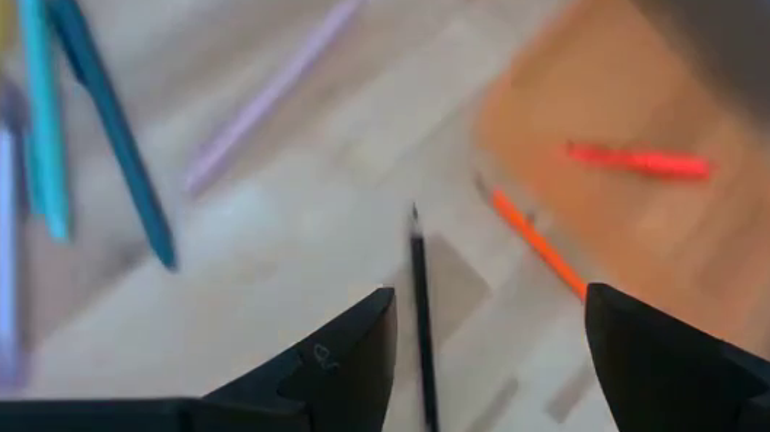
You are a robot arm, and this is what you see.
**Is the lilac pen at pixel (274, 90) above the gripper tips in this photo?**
Yes.

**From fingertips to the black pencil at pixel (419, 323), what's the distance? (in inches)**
The black pencil at pixel (419, 323) is 6.0 inches away.

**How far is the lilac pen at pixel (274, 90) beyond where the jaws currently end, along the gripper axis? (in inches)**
Roughly 6.2 inches ahead of the tips.

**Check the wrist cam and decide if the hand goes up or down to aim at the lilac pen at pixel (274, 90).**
Should be up.

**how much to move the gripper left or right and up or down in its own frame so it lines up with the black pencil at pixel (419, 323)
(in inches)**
In gripper coordinates, pointing the fingers straight at the black pencil at pixel (419, 323) calls for a shift of 1.0 inches to the left and 3.3 inches down.

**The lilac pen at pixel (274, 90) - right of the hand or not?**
no

